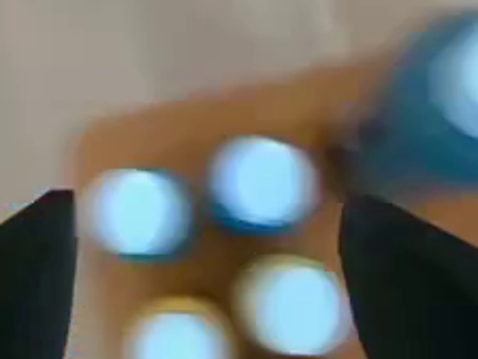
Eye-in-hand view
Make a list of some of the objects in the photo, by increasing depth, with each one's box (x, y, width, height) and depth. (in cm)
- small white-capped bottle: [235, 254, 115, 103]; 21.1 cm
- small white-capped bottle: [207, 135, 113, 100]; 21.8 cm
- small white-capped bottle: [83, 169, 111, 92]; 22.0 cm

